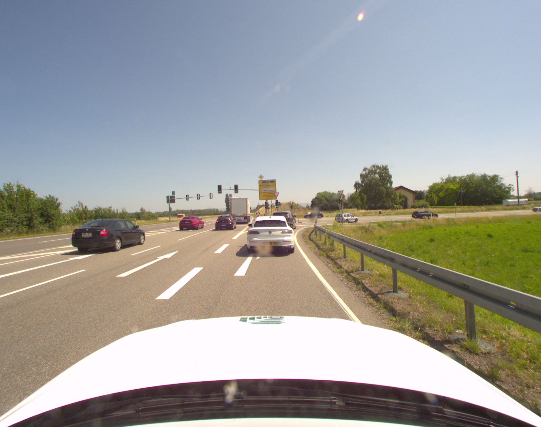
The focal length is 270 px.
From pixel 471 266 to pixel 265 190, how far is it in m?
29.6

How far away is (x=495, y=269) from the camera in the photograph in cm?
1434

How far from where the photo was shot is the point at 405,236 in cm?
3024

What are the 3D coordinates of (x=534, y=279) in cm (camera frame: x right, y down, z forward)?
(1095, 273, 1202)

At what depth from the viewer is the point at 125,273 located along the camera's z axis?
23.6 ft

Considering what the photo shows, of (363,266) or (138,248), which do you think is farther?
(138,248)

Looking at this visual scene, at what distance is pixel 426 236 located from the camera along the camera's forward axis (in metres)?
29.4

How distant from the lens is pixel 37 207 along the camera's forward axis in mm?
24320

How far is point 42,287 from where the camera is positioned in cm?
590

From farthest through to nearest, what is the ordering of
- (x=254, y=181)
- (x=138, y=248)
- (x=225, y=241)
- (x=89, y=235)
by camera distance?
(x=254, y=181), (x=225, y=241), (x=138, y=248), (x=89, y=235)

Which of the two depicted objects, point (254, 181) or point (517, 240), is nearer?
point (517, 240)

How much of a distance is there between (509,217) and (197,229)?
4658 centimetres

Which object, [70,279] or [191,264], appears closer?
[70,279]

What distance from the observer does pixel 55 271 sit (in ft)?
24.9

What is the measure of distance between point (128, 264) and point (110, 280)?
2.33 meters

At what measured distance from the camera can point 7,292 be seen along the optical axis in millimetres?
5509

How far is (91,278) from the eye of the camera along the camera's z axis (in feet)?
21.9

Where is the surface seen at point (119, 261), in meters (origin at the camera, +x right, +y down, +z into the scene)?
(-5.28, 1.62, 9.28)

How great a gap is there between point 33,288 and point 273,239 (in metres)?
6.57

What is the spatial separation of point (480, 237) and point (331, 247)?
24138mm

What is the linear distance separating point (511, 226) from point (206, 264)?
137ft

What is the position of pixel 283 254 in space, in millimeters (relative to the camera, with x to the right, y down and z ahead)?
(431, 1471, 9991)

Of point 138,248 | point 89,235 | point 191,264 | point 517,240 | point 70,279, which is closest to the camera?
point 70,279
